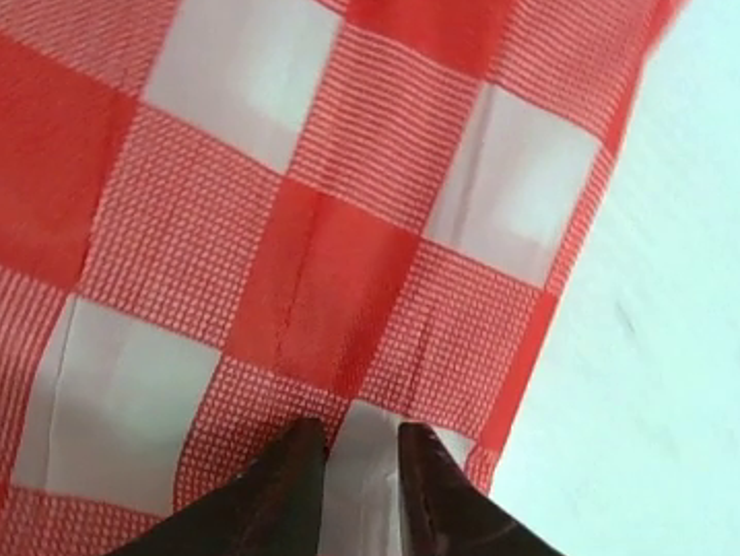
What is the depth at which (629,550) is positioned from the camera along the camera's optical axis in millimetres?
188

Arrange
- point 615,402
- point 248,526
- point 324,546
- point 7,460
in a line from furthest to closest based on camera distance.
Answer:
point 615,402 > point 324,546 > point 7,460 > point 248,526

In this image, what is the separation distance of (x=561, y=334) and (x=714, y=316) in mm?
50

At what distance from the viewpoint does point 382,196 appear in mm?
151

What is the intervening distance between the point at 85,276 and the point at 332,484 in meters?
0.06

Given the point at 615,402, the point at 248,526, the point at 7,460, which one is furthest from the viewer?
the point at 615,402

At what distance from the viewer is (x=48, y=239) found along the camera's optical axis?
0.13 meters

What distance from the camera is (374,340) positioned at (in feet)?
0.49

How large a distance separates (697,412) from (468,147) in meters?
0.10

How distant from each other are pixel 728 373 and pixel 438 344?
0.09 meters

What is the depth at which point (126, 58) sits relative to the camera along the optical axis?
0.444ft

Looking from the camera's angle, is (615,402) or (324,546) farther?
(615,402)

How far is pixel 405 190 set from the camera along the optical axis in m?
0.15

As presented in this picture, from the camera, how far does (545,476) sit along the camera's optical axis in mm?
177

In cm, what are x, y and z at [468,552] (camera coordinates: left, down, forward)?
(-1.0, 2.9, 8.2)

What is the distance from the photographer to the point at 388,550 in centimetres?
15.1

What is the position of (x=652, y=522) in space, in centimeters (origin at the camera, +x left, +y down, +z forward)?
(-7.0, 6.0, 19.1)

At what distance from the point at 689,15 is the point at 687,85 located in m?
0.02

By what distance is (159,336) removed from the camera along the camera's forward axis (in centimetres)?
13.6

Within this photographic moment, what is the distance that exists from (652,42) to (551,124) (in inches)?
1.44

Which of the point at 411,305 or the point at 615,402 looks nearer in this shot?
the point at 411,305

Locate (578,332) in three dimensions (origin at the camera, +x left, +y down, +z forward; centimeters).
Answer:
(-4.7, 1.3, 18.2)

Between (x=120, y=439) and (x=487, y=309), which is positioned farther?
(x=487, y=309)
